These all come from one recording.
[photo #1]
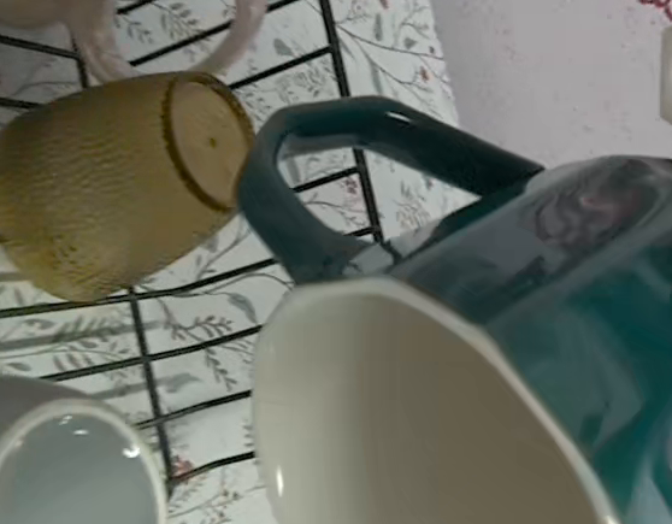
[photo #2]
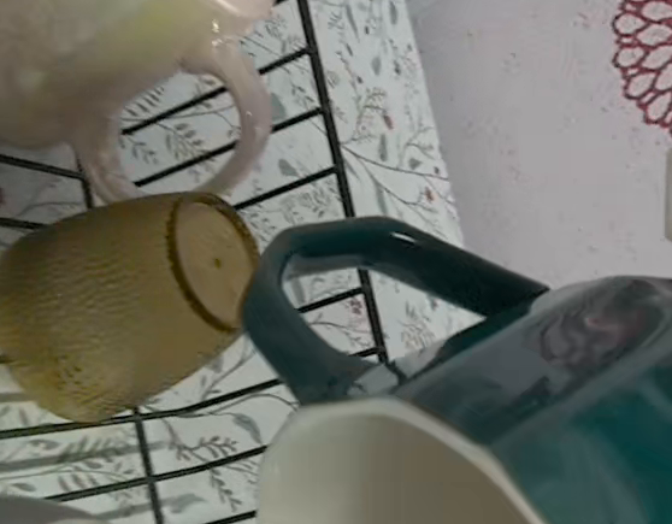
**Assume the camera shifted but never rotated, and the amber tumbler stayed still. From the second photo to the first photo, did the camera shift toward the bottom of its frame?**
yes

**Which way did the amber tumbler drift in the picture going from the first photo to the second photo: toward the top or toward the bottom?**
toward the bottom

